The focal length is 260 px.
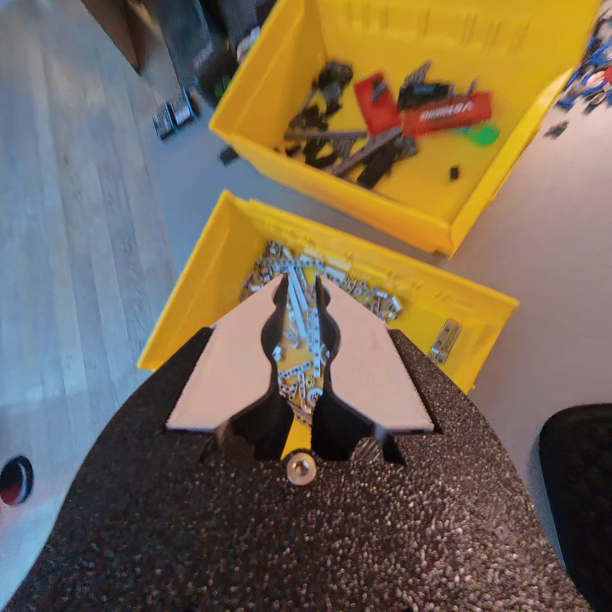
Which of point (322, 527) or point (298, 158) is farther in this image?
point (298, 158)

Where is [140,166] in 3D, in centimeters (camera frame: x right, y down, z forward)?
(-92.3, -77.7, 143.1)

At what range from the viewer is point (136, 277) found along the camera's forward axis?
1.33 metres

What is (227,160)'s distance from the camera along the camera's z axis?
0.40 metres

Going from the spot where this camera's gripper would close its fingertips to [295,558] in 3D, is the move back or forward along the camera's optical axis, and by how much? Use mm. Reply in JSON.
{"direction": "back", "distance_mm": 112}

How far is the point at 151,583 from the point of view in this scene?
3.8cm

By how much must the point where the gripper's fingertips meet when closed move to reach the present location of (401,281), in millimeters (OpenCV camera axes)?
(91, -9, 93)

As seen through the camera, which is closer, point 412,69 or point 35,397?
point 412,69

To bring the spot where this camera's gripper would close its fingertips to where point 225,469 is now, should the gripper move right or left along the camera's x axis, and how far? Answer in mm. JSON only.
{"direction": "left", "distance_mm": 16}

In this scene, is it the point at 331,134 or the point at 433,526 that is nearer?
the point at 433,526

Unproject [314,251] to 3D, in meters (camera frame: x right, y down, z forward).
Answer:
(0.010, -0.063, 0.295)

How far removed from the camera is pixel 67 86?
5.782ft

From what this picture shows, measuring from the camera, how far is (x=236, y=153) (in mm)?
399

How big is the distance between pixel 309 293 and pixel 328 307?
0.718ft

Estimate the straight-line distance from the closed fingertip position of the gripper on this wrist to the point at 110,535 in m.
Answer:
0.13

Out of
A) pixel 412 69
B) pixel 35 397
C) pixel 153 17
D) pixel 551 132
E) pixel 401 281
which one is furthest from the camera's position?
pixel 153 17

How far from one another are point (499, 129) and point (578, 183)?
3.84 inches

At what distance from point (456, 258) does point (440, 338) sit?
0.09 m

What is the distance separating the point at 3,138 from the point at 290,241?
9.882ft

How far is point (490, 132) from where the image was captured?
0.28 meters

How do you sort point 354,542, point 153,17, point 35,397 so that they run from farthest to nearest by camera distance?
point 153,17
point 35,397
point 354,542

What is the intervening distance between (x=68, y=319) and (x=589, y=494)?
1994mm

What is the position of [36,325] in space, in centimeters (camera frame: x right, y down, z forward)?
(-159.2, 11.8, 151.5)

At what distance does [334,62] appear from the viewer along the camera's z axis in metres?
0.35

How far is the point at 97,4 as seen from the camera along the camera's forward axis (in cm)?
133.5

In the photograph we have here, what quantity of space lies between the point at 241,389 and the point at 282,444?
24.0 centimetres

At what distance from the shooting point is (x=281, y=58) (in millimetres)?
308
